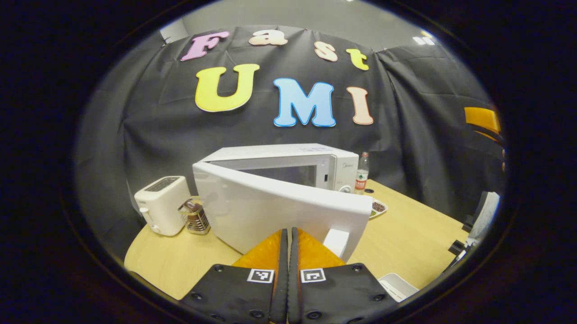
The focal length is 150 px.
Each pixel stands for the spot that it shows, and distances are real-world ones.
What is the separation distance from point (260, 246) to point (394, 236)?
48.4 cm

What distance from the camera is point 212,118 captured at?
59.5cm

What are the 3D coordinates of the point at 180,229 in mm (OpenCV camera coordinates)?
(-391, 268, 363)

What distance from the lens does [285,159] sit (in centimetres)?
36.2

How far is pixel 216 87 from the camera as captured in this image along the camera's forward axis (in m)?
0.576

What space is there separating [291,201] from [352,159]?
1.000ft

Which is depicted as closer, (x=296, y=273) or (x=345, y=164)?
(x=296, y=273)

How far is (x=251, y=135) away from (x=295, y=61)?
601 mm

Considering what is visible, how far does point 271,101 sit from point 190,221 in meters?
0.701

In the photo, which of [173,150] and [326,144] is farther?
[326,144]

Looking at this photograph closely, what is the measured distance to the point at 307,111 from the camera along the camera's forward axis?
738mm

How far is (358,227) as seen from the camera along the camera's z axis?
117 mm

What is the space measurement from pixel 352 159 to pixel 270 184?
301 mm

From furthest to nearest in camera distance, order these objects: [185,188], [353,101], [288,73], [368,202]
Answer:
1. [353,101]
2. [288,73]
3. [185,188]
4. [368,202]

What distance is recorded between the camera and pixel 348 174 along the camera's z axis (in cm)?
39.4

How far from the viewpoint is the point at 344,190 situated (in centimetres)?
40.3

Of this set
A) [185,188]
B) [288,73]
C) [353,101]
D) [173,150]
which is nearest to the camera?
[185,188]

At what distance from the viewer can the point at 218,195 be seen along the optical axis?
22.6 cm

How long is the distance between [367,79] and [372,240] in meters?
1.210

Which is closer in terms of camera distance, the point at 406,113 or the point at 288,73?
the point at 288,73

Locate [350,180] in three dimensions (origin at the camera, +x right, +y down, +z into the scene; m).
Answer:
(0.185, 0.052, 0.403)

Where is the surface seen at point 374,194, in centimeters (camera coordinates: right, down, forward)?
(45.4, 17.8, 65.0)

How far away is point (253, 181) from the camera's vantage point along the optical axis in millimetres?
179
